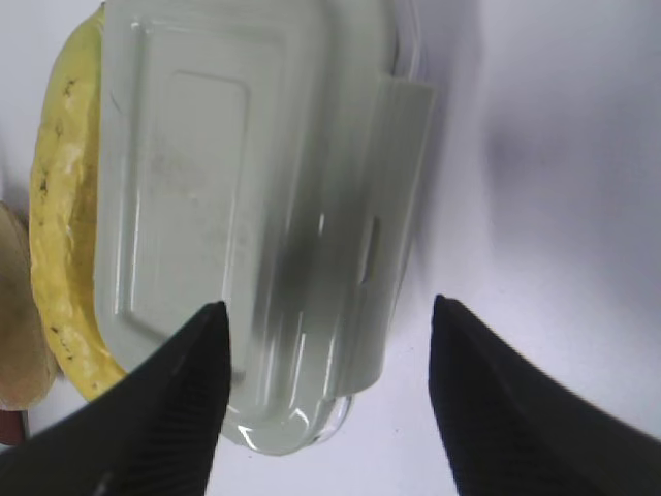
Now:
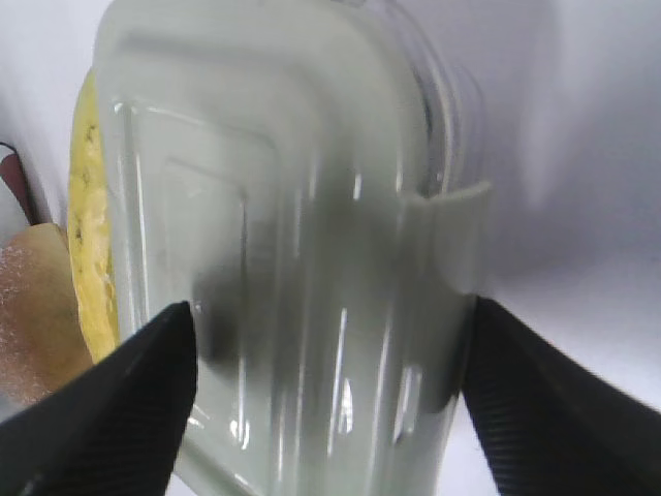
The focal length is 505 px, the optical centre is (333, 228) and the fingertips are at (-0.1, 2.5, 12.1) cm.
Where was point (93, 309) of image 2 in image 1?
[50, 262]
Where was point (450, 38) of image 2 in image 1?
out of view
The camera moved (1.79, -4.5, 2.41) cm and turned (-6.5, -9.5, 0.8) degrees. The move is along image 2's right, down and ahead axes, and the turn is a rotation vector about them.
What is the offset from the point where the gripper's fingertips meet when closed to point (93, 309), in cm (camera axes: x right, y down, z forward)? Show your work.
In image 1: (50, 262)
Lens distortion: small
With the camera's turn undone = (50, 262) rotated by (6.5, 9.5, -0.8) degrees = (152, 207)
Shift in y = 207 - 309 = -102 px
Pixels from centre = 207 - 228 = -21 px
Depth = (focal length * move down - pixels from centre * move ahead) / shift = (505 * (-4.5) - (-21) * 2.41) / (-102) = (-2272.5 - (-50.61)) / (-102) = -2221.89 / (-102) = 21.8 cm
Right of the camera: about -10.2 cm
Down from the camera: about 3.4 cm
Offset = (right, down, depth) - fingertips = (-10.2, 3.4, 21.8) - (-0.1, 2.5, 12.1) = (-10.1, 0.9, 9.7) cm
Between the fingers? no
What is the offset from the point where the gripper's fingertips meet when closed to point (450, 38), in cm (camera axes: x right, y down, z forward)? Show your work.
In image 1: out of view, so can't triangulate
Estimated depth: about 12.8 cm
Right of the camera = (x - centre x) * depth / focal length = (450 - 333) * 12.8 / 505 = 3.0 cm
Down from the camera = (y - centre y) * depth / focal length = (38 - 228) * 12.8 / 505 = -4.8 cm
Offset = (right, down, depth) - fingertips = (3.0, -4.8, 12.8) - (-0.1, 2.5, 12.1) = (3.1, -7.3, 0.7) cm
Between the fingers? no
